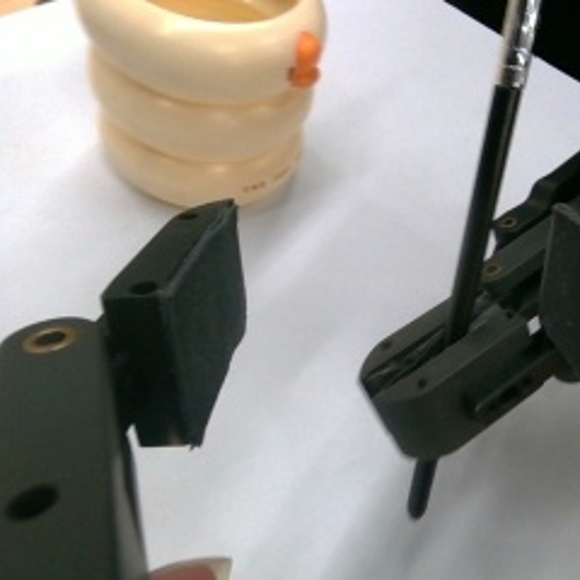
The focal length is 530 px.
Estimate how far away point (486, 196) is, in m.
0.122
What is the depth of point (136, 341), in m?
0.078
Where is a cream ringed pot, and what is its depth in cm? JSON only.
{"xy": [204, 71], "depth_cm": 19.9}
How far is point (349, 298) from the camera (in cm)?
26.2
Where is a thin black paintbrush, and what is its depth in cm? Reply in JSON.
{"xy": [520, 30], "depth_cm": 11.1}
